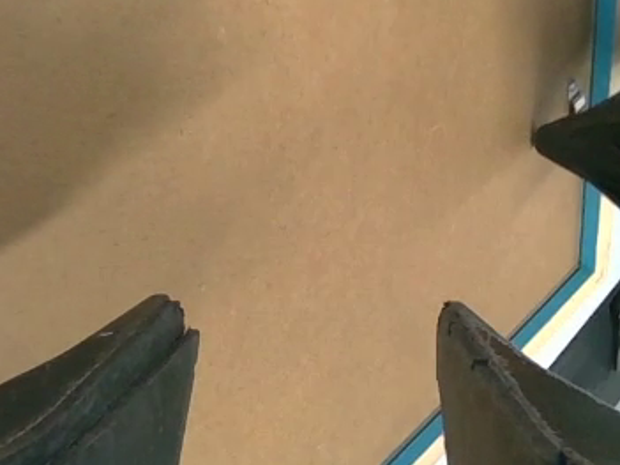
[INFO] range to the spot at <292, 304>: 235 millimetres
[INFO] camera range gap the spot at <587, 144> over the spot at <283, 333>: 48 millimetres
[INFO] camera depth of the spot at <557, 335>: 416 millimetres
